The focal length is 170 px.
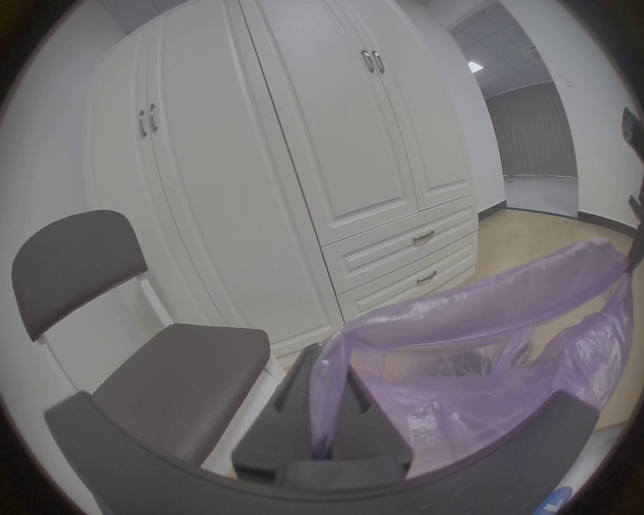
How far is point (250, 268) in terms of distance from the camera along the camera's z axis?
0.516m

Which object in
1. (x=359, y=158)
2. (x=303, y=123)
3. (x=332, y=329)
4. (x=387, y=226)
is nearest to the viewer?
(x=303, y=123)

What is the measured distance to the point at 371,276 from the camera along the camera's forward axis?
0.614 m

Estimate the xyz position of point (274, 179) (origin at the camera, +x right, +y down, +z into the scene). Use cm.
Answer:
(-13.6, -22.6, 46.2)

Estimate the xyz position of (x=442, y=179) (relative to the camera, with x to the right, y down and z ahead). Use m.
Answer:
(0.491, -0.321, 0.578)

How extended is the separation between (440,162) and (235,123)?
74.5 centimetres

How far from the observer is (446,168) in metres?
0.569

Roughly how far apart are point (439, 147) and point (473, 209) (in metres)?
0.347

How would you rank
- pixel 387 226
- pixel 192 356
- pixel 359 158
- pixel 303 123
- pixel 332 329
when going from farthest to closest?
pixel 332 329, pixel 387 226, pixel 359 158, pixel 303 123, pixel 192 356

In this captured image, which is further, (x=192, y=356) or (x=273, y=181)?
(x=273, y=181)

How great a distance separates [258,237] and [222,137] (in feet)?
1.048

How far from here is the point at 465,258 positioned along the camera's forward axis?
0.715 meters

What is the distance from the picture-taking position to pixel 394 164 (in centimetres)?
52.4

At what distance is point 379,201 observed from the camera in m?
0.547

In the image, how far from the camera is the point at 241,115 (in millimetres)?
387

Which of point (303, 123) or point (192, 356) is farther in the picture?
point (303, 123)

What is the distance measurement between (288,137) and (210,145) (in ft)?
0.756

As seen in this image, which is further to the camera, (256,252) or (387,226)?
(387,226)

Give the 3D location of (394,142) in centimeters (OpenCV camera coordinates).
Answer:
(24.9, -39.7, 50.2)

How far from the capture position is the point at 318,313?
0.611m

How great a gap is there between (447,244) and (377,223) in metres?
0.381

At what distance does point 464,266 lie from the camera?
72.9 cm

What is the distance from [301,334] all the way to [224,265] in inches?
14.68
